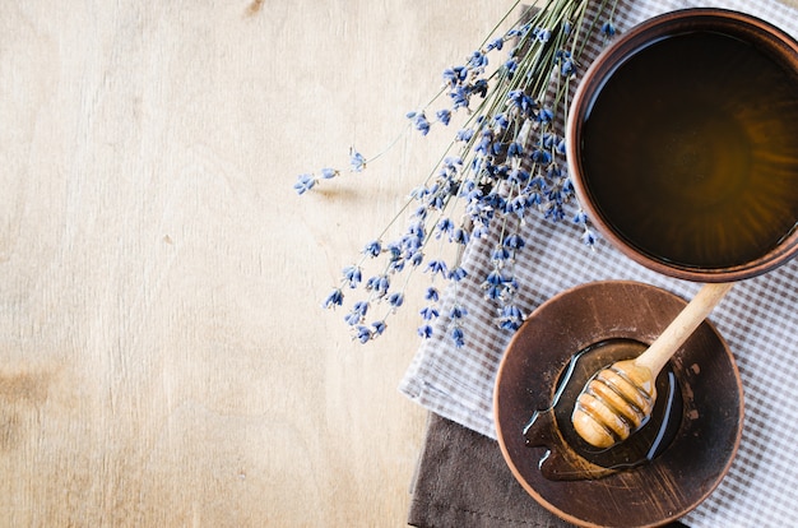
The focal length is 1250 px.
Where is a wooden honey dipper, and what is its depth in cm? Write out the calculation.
Location: (636, 378)
Edges: (583, 438), (722, 283)
Size in the image = √((722 − 583)² + (438 − 283)²) = 208 px
Physical size ≈ 10.5 cm
Depth = focal length × physical size / size in the image = 1250 × 10.5 / 208 = 63.1 cm
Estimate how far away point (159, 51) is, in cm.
74.8
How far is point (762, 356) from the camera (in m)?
0.675
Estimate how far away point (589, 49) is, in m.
0.672
